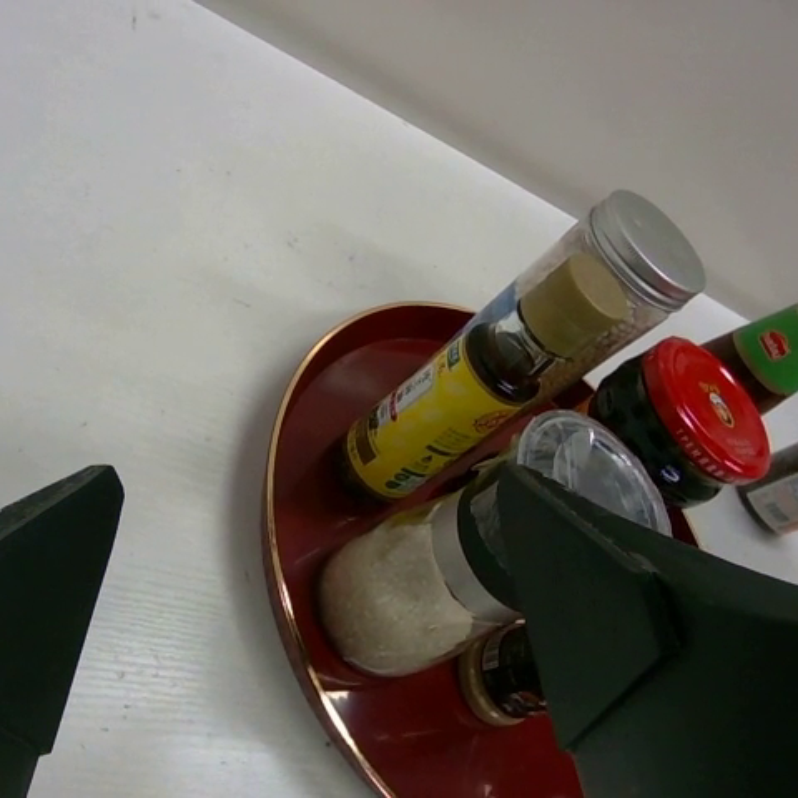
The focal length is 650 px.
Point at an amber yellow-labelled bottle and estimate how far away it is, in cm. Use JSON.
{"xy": [481, 378], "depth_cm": 24.2}
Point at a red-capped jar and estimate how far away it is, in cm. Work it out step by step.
Pixel: (674, 403)
Opposite edges: (631, 360), (738, 483)
Size in the image = sqrt((738 - 631)^2 + (483 - 360)^2) = 163 px
True size: about 6.1 cm
Distance = focal length * true size / size in the image = 650 * 6.1 / 163 = 24.3 cm
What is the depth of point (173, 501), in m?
0.27
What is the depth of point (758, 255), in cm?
68.8
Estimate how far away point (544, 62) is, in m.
0.53
